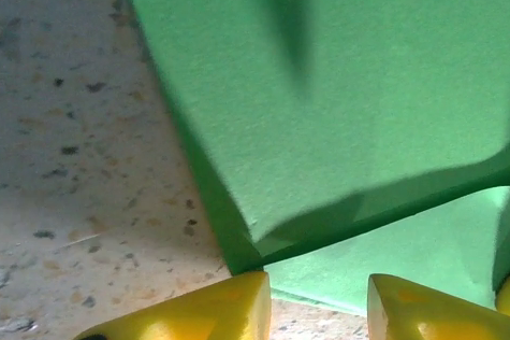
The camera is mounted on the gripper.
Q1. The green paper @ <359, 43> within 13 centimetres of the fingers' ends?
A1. Yes.

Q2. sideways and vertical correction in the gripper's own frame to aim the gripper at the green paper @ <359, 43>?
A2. Right: 0.8 centimetres, up: 5.3 centimetres.

